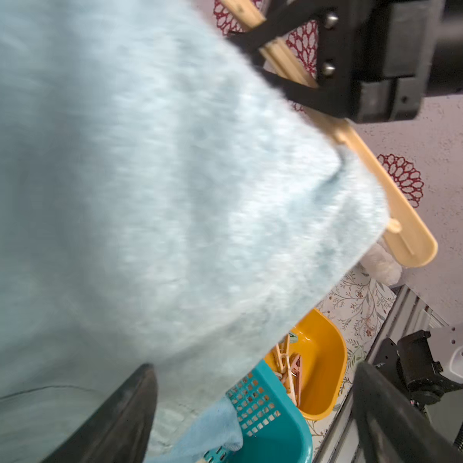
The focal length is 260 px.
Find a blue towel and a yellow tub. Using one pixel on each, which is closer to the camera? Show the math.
Blue towel: pixel (136, 216), depth: about 7.5 cm
Yellow tub: pixel (319, 344), depth: about 48.4 cm
Compare the depths: 7.5 < 48.4
Closer to the camera: blue towel
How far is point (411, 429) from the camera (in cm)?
6.7
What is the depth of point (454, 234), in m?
0.614
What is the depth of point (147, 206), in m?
0.076
